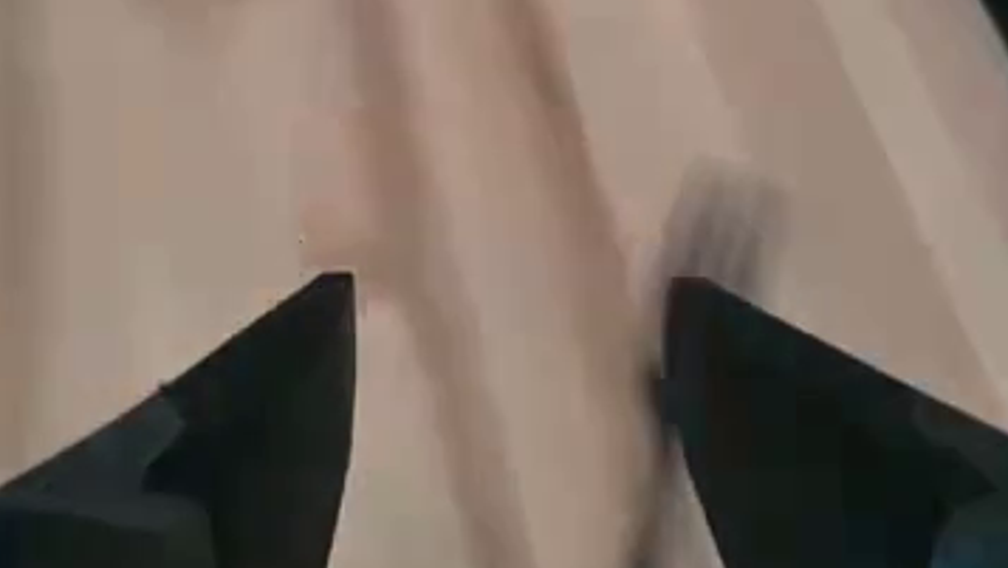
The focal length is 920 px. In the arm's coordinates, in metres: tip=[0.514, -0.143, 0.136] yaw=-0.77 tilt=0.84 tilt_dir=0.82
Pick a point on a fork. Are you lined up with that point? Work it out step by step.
Fork: pixel (732, 230)
Where the gripper would land if lowered straight down: (482, 478)
Offset right in the picture ≈ 0.072 m
Offset up in the picture ≈ 0.067 m
Picture right, in the arm's axes = (cos(yaw), sin(yaw)) = (cos(-0.77), sin(-0.77)) = (0.718, -0.696)
Picture up, in the arm's axes = (-sin(yaw), cos(yaw)) = (0.696, 0.718)
Move = offset right × picture right + offset up × picture up = 0.072 × (0.718, -0.696) + 0.067 × (0.696, 0.718) = (0.098, -0.002) m
New position = tip + move = (0.514, -0.143) + (0.098, -0.002) = (0.612, -0.145) m
Length of the move = √(0.098² + (-0.002)²) = 0.098 m
Lined up (within 0.02 m)? 0.098 ≥ 0.02, so no
